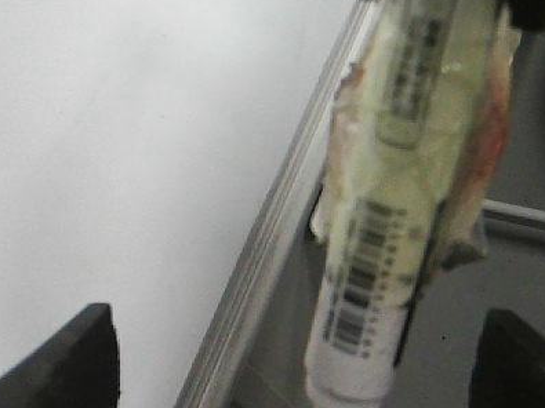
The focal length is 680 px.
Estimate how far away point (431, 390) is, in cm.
105.5
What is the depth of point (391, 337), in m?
0.102
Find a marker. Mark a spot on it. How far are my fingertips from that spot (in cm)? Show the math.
Where the fingertips would meet: pixel (295, 354), depth: about 11.6 cm
Marker: pixel (417, 134), depth: about 9.2 cm
Ahead = object depth - fingertip depth = 9.2 - 11.6 = -2.4 cm
Right of the fingertips: about 1.7 cm
Down from the fingertips: about -3.7 cm
Distance = sqrt(ahead^2 + right^2 + down^2) = sqrt((-2.4)^2 + 1.7^2 + (-3.7)^2) = 4.7 cm
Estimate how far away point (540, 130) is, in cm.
124.6
